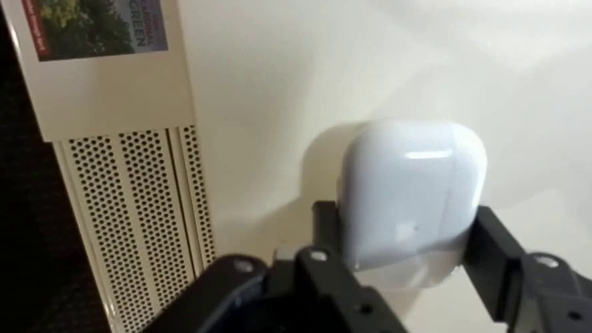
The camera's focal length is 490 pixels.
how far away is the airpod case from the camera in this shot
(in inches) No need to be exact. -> 6 inches
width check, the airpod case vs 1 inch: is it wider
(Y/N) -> Y
